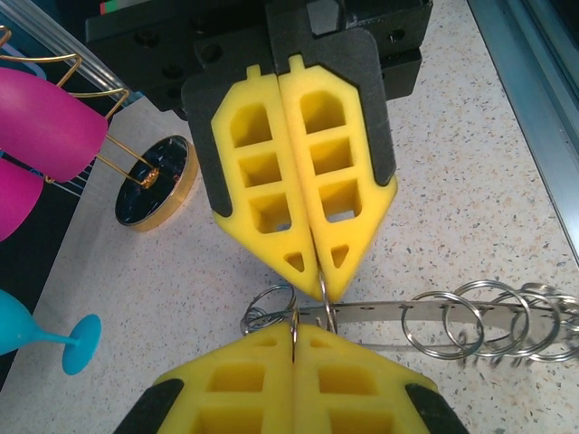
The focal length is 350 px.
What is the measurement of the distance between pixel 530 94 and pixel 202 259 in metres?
0.349

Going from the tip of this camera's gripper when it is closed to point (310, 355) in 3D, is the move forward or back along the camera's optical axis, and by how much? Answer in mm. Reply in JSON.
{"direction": "back", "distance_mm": 20}

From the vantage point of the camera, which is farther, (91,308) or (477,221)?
(91,308)

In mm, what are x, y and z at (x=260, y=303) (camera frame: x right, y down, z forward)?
(-27, 80, 327)

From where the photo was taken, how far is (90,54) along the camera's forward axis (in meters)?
0.733

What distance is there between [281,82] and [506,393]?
216 mm

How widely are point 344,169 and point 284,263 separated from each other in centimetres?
2.9

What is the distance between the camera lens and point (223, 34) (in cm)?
9.4

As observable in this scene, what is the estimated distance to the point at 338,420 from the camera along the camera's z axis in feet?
0.195

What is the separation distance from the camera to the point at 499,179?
0.843ft

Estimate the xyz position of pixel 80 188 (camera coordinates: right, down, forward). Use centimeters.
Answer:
(-41.3, -5.6, 69.2)

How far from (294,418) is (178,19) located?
96 millimetres

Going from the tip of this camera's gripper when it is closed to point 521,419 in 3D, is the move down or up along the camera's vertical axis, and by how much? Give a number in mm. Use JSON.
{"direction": "down", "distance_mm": 77}

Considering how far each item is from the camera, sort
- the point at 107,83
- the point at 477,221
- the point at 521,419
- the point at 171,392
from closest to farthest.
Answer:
1. the point at 171,392
2. the point at 521,419
3. the point at 477,221
4. the point at 107,83

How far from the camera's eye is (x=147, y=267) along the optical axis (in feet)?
1.477

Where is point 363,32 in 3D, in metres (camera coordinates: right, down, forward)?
(0.018, -0.045, 0.086)

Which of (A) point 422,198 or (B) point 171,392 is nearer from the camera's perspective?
(B) point 171,392

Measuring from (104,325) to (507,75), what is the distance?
516 millimetres

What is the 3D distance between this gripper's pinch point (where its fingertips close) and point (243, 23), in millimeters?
88

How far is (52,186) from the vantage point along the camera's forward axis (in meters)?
0.651

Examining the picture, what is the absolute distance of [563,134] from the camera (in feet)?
0.826

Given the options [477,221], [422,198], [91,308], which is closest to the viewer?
[477,221]

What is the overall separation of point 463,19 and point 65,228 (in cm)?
69.8

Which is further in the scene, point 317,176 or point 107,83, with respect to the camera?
point 107,83

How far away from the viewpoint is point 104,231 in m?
0.564

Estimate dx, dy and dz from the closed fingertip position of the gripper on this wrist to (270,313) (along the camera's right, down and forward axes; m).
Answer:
(-0.019, 0.052, 0.220)

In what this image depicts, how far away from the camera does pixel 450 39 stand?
347mm
